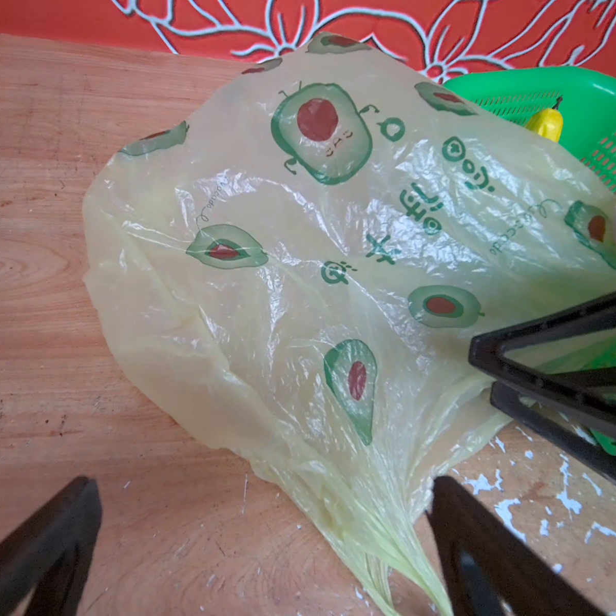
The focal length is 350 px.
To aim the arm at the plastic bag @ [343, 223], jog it 44 millimeters to the right and 36 millimeters up.
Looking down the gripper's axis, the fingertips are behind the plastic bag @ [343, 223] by 128 millimeters.
